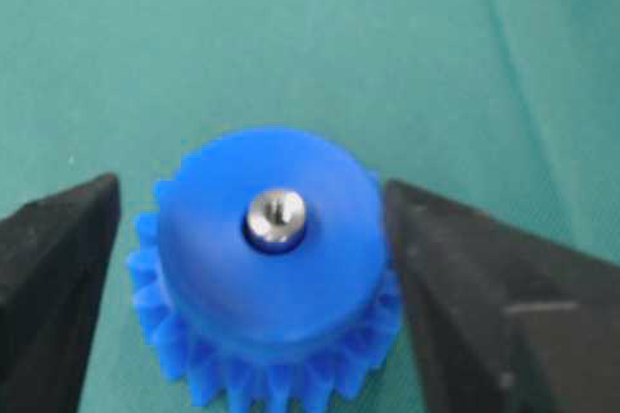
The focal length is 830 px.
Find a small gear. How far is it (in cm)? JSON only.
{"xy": [263, 281], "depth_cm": 16.9}
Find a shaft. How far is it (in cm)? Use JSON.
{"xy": [274, 216], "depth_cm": 17.0}
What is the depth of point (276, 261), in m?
0.17
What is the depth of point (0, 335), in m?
0.10
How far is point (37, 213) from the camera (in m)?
0.13
